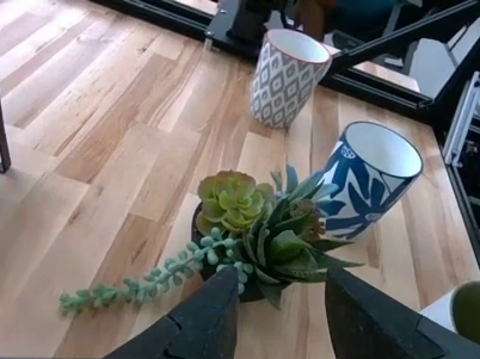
Question: Which way, right or left, is the wrong direction to pan the camera to centre the blue-flowered mug at pixel <373, 168>?
Answer: left

Question: In a nearest-first ordering of the plant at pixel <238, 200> and the grey-patterned mug at pixel <295, 59> by distance from the camera, would placing the grey-patterned mug at pixel <295, 59> first be correct or wrong?
Answer: wrong

Question: A rope from the camera is just long enough to reach the grey-patterned mug at pixel <295, 59>. Would it reach the plant too?
Answer: yes

Question: If a cloth were dragged sideways across the view toward the right, which would be the final one it met, the blue-flowered mug at pixel <373, 168> or the grey-patterned mug at pixel <295, 59>?
Answer: the blue-flowered mug

